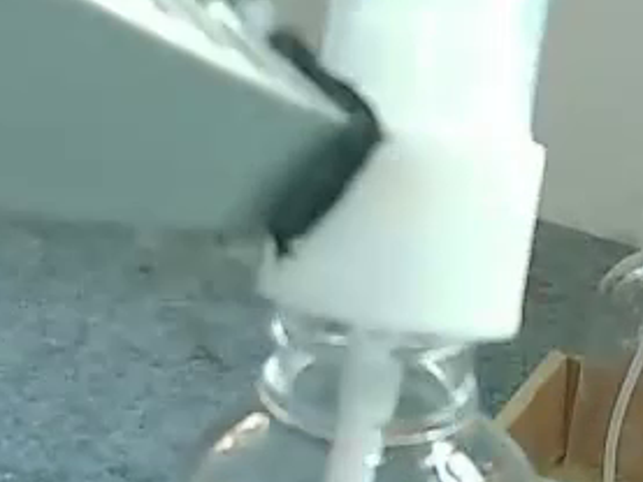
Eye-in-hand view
Is point (230, 107) in excess of 0.2 m from the lens?
Options: No | Yes
No
I want to know how far point (170, 381) is from point (641, 177).
Options: 0.24 m | 0.07 m | 0.03 m | 0.13 m
0.24 m
Point (170, 381): less than 0.3 m from camera?
Options: No | Yes
No
If you measured from the camera, how much farther would point (82, 288) be than point (428, 390)?
Options: 0.36 m | 0.61 m
0.36 m
